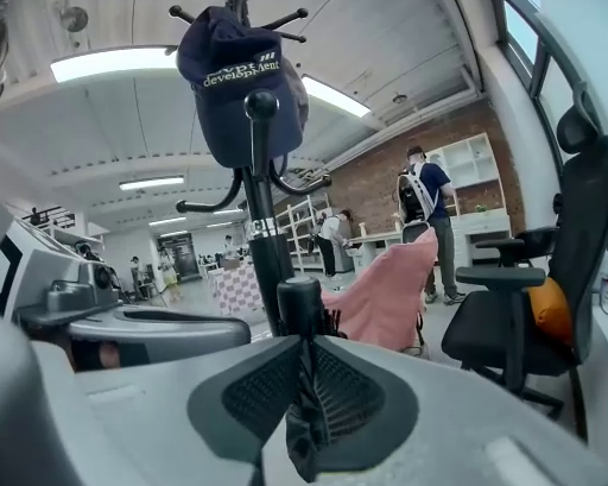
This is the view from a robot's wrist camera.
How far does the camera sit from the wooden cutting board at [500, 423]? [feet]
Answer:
not in frame
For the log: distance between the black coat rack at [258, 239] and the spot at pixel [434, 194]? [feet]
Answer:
approximately 5.5 feet
